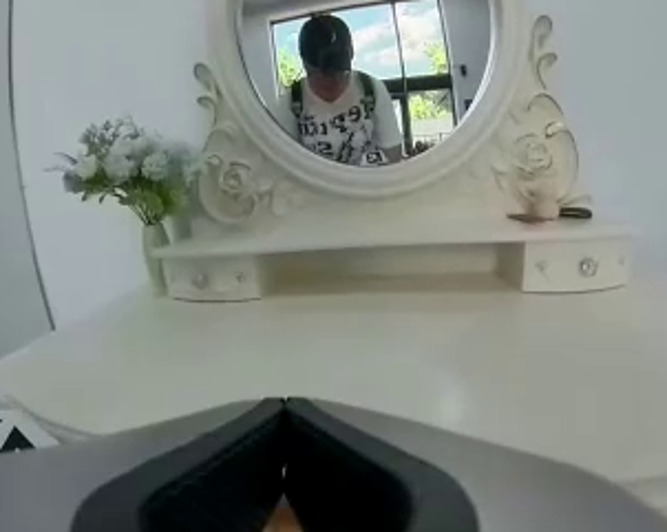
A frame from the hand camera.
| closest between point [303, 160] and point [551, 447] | point [551, 447] |
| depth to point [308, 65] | 529 mm |
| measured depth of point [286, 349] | 376 mm |
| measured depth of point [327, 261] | 584 mm |
